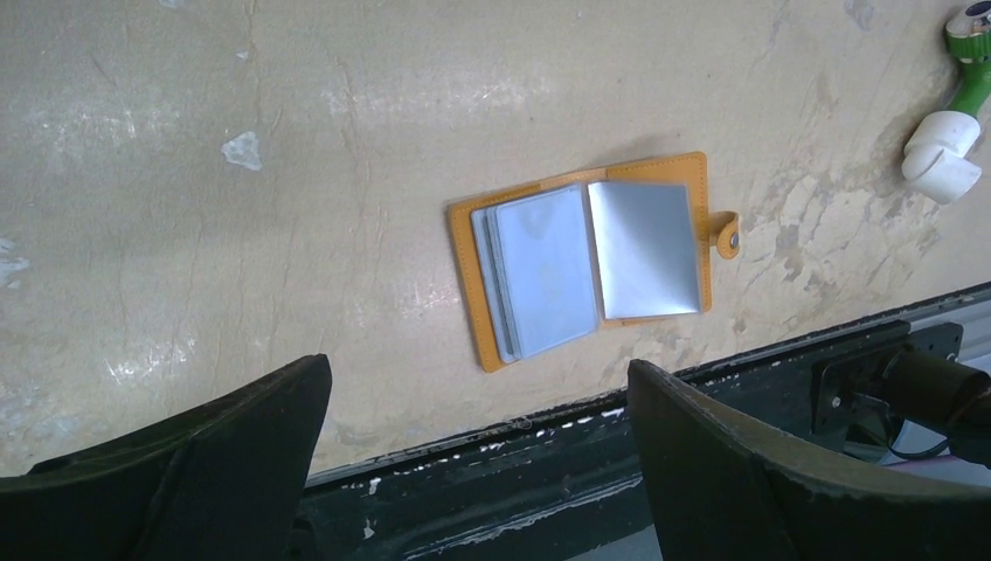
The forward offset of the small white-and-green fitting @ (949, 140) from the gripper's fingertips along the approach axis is 10.2 in.
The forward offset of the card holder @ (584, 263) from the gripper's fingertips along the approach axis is 5.2 in.
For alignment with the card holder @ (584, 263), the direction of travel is right.
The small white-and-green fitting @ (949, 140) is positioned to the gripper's right.
